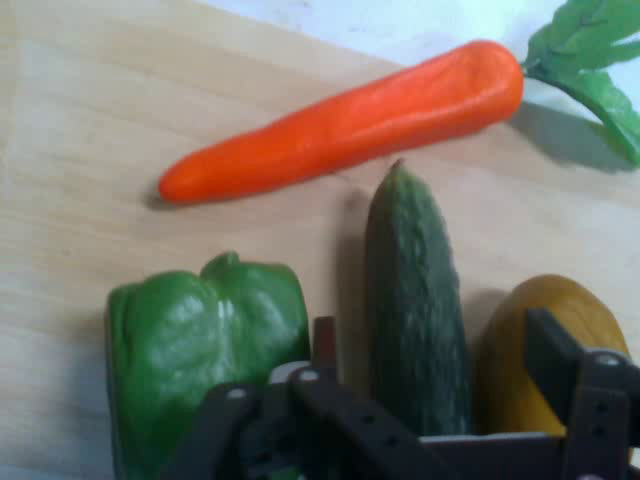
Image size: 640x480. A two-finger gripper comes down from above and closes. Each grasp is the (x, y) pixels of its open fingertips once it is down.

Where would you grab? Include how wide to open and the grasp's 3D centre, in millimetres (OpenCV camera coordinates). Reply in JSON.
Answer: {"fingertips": [[320, 91], [361, 188]], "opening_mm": 51, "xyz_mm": [9, -46, 279]}

